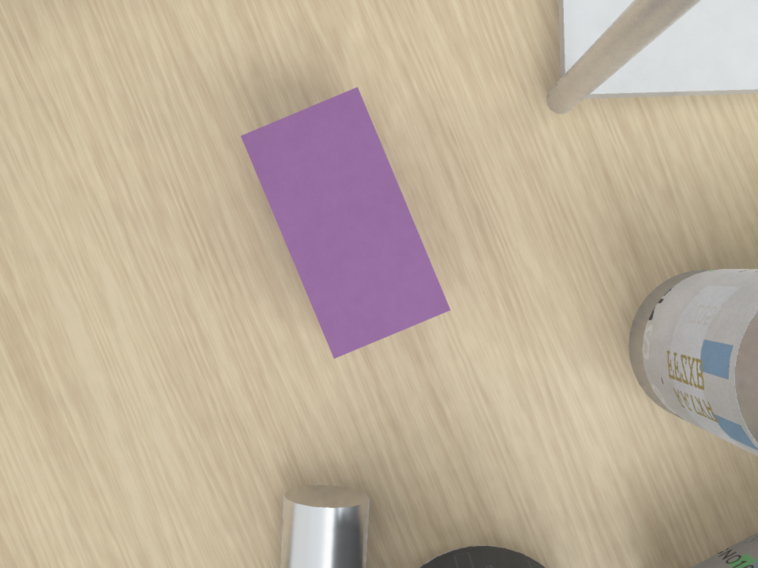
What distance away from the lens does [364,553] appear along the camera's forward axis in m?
0.266

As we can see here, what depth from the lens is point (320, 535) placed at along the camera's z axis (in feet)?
0.840

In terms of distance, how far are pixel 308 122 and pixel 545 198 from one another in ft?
0.298

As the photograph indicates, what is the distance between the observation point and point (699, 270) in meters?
0.274

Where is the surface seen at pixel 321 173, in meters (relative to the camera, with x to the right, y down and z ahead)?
(-0.015, -0.030, 0.231)

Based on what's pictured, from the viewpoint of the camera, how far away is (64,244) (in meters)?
0.281

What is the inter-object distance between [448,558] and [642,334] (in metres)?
0.094

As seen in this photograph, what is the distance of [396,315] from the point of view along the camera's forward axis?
23.1cm

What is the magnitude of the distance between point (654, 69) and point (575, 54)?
26mm

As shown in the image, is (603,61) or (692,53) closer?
(603,61)

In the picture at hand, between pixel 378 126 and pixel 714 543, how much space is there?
0.177 meters

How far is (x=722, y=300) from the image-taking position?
22.1cm

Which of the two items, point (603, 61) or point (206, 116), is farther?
point (206, 116)

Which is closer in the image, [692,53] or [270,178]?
[270,178]

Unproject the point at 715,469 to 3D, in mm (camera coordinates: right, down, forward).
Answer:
(111, 61, 282)

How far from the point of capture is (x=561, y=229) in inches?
11.07

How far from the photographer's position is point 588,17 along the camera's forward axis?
0.896 feet
